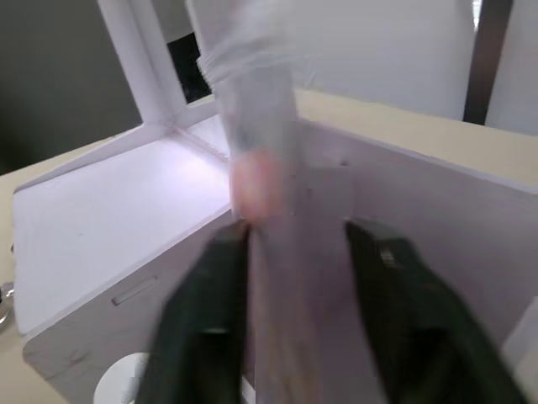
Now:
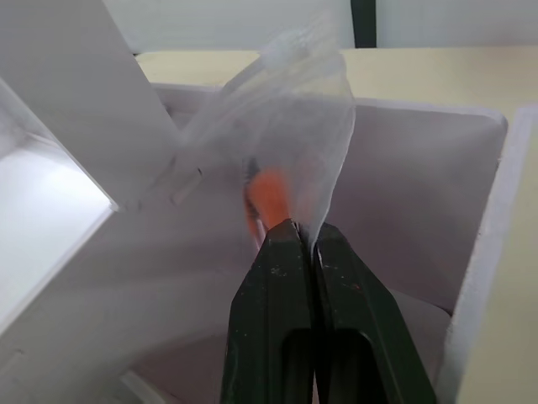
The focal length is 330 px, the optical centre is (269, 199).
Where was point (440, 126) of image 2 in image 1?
[516, 202]
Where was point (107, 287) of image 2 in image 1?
hidden
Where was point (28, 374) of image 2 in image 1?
[154, 291]
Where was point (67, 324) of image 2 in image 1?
[186, 267]
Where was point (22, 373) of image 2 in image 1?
[152, 288]
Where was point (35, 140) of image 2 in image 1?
[179, 134]
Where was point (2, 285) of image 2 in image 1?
[149, 227]
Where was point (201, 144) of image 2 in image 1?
[313, 168]
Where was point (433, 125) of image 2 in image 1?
[511, 200]
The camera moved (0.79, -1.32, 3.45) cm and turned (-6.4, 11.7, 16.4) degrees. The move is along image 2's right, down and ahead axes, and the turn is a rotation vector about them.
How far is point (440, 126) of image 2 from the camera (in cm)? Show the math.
Match in image 1: (516, 202)
Lens distortion: too large to triangulate
Estimated depth ≈ 10.9 cm
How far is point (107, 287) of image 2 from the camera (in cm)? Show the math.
Match in image 1: hidden, so can't triangulate
Estimated depth ≈ 11.7 cm
